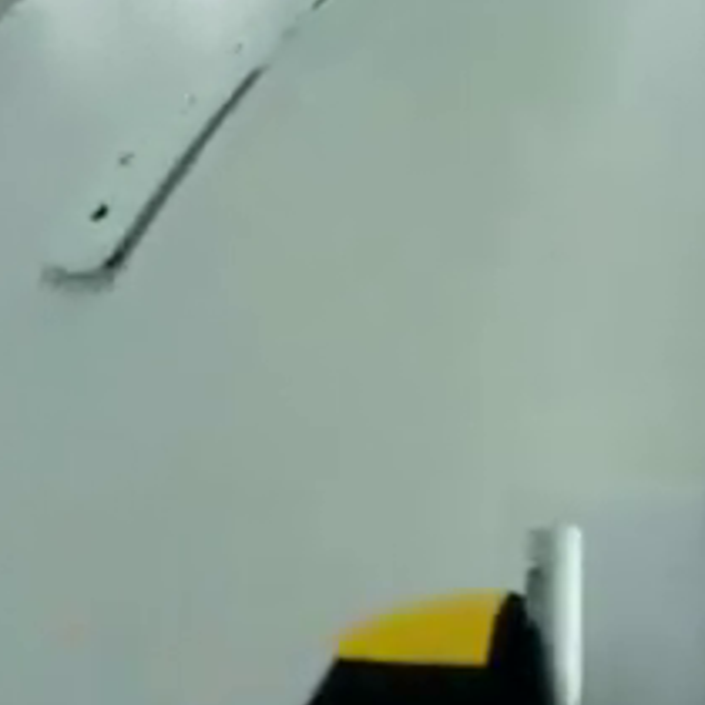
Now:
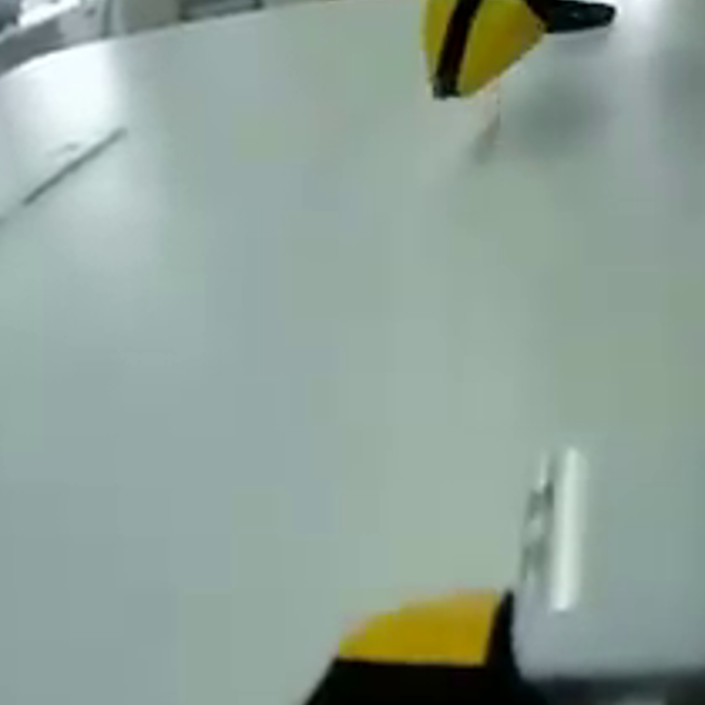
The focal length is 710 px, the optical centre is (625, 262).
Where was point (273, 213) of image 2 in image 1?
out of view
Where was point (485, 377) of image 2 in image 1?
out of view
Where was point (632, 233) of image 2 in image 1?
out of view
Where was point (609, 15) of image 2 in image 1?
out of view
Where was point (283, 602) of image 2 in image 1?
out of view
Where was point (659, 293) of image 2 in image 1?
out of view
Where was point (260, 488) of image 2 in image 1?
out of view
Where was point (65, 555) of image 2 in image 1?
out of view
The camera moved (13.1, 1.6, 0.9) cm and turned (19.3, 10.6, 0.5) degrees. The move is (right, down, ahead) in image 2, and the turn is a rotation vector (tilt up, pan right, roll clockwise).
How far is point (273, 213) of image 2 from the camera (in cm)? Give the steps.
Match in image 1: out of view, so can't triangulate
Estimated depth ≈ 27.5 cm
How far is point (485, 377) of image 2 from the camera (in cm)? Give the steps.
Match in image 1: out of view, so can't triangulate
Estimated depth ≈ 18.4 cm
